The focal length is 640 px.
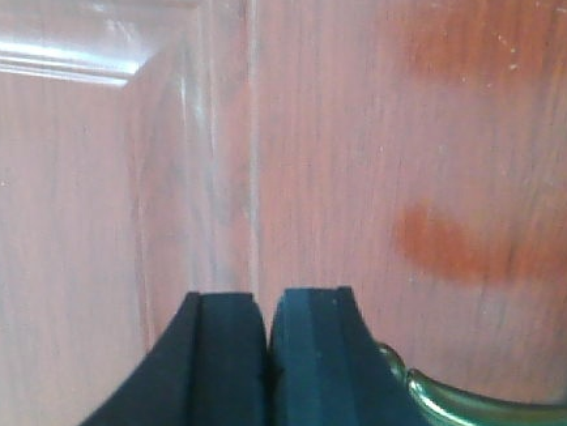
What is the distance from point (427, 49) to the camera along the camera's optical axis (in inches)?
7.42

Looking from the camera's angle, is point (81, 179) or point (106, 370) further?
point (106, 370)

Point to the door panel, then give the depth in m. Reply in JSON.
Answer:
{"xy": [361, 82], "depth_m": 0.193}

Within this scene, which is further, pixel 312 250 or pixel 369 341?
pixel 312 250

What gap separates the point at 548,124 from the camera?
19.0 centimetres

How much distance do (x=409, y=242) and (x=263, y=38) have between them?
85 mm

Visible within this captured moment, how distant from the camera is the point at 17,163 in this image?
0.803ft

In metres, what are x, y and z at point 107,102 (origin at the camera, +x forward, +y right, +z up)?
(0.217, -0.060, 0.038)

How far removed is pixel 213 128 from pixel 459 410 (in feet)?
0.362

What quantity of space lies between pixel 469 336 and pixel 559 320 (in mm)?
30

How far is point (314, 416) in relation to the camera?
79 mm

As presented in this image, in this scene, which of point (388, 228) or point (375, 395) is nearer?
point (375, 395)

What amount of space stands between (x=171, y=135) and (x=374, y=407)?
0.151 metres

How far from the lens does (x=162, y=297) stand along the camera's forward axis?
0.874 feet

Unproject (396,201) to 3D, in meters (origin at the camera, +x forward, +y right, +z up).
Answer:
(0.213, 0.037, 0.004)

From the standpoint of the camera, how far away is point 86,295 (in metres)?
0.274

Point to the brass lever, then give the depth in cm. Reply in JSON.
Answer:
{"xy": [515, 422], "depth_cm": 15.4}

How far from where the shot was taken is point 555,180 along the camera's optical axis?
7.76 inches

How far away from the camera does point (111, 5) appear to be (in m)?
0.194
